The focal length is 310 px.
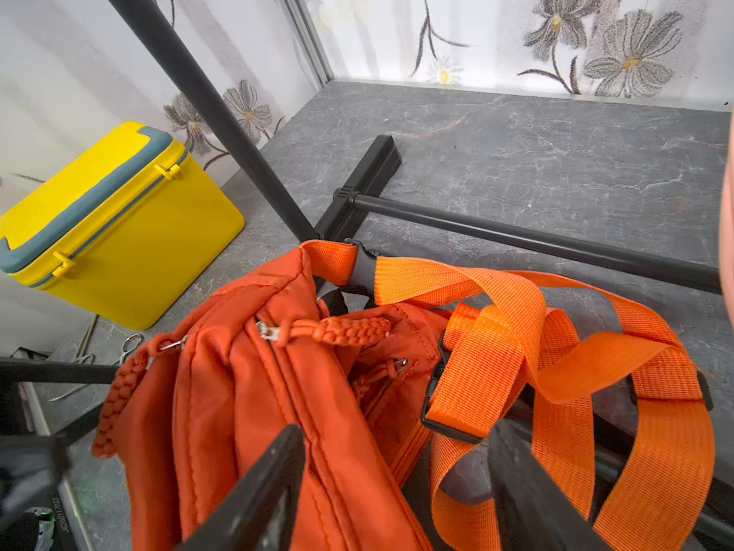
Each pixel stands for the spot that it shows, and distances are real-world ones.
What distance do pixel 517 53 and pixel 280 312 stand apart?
50.2 cm

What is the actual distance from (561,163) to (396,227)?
0.715 ft

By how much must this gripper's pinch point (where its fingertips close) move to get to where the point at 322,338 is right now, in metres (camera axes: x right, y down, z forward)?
(-0.033, -0.015, 0.085)

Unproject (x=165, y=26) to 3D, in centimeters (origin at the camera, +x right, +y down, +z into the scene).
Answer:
(-12.9, -15.0, 20.6)

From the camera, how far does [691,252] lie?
0.862 feet

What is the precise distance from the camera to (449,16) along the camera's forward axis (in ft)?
1.58

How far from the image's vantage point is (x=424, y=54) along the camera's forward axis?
0.55 m

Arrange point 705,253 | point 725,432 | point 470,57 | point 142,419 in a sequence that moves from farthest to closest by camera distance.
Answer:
point 470,57, point 705,253, point 725,432, point 142,419

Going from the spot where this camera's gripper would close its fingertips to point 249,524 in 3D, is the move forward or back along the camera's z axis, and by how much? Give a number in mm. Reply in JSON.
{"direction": "back", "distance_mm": 29}

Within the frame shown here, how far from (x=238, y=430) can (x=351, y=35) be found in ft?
2.31

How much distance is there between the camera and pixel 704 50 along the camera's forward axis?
0.31 metres

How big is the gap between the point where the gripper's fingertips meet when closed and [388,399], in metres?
0.15

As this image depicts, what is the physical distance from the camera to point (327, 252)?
0.24 metres

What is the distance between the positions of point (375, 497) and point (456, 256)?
254mm

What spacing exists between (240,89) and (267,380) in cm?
64.3

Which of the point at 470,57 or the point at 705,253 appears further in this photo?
the point at 470,57

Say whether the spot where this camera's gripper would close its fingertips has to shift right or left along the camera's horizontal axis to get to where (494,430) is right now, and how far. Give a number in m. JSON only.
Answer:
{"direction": "right", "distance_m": 0.029}

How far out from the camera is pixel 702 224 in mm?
271

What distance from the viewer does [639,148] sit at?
1.106ft

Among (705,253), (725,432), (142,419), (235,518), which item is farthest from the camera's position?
(705,253)

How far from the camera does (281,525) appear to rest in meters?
0.09

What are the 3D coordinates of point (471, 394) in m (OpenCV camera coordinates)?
(0.062, 0.065, 0.179)

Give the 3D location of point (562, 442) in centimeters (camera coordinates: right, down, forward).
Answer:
(11.6, 9.2, 17.7)

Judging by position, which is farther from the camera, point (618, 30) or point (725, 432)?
point (618, 30)

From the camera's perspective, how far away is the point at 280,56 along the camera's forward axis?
26.16 inches

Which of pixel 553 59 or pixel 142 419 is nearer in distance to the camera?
pixel 142 419
